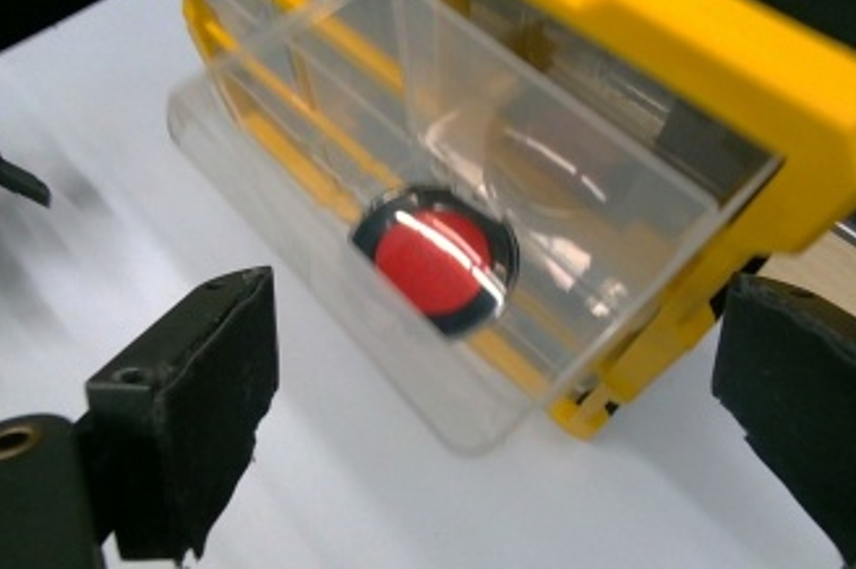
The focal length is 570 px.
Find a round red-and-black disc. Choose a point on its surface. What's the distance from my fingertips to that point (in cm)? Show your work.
Where the fingertips would meet: at (484, 299), depth ≈ 11.2 cm
Round red-and-black disc: at (439, 249), depth ≈ 19.6 cm
Forward = object depth - fingertip depth = 19.6 - 11.2 = 8.4 cm
Right of the fingertips ≈ -0.9 cm
Down from the fingertips ≈ -1.1 cm
Distance = √(forward² + right² + down²) = √(8.4² + (-0.9)² + (-1.1)²) = 8.5 cm
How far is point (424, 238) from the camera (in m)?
0.198
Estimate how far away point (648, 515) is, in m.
0.361
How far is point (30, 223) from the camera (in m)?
0.474
